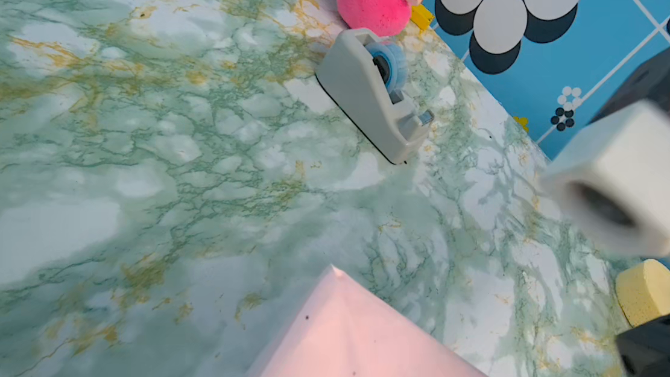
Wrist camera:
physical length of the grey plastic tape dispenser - 114 mm
